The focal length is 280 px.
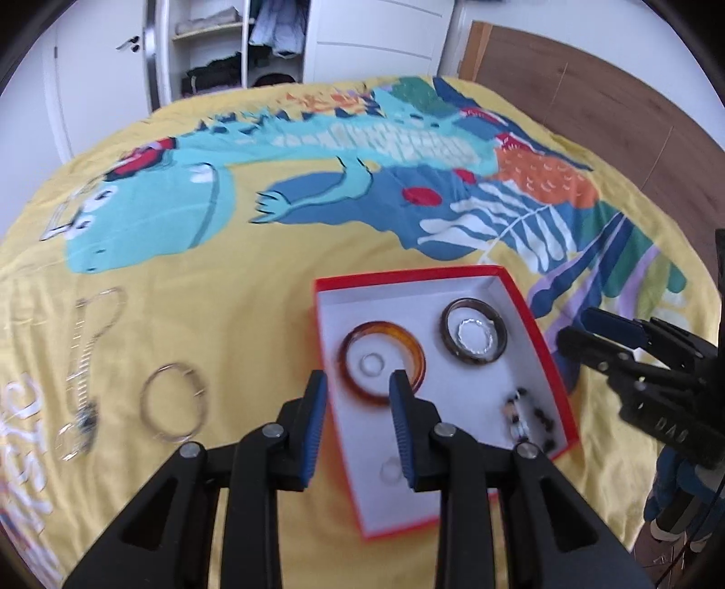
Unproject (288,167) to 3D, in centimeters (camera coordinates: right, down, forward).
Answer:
(-11.1, -21.8, 39.3)

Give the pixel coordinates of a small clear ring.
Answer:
[373, 364]

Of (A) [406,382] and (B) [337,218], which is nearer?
(A) [406,382]

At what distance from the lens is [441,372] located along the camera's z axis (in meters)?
0.236

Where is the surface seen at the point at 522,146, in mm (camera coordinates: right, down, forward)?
(408, -396, 521)

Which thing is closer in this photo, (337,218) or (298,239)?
(298,239)

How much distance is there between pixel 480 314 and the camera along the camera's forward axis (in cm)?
27.5

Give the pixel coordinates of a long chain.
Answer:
(84, 358)

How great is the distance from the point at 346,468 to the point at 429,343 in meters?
0.136

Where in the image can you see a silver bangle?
(175, 401)

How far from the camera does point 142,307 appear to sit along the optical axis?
226 mm

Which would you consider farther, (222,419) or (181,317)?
(181,317)

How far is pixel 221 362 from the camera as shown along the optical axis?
0.703 ft

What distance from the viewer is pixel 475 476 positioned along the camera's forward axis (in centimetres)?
5.7

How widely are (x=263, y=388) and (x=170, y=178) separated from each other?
40.9cm

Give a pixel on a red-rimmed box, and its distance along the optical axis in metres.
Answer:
(410, 273), 0.252 metres

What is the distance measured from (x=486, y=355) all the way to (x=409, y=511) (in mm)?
160

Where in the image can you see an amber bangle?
(419,351)

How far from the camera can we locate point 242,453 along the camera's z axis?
0.215 feet

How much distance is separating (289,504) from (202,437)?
0.085 metres

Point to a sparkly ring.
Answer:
(474, 336)

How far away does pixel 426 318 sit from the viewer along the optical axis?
26.2 centimetres

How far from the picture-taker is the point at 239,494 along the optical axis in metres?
0.051
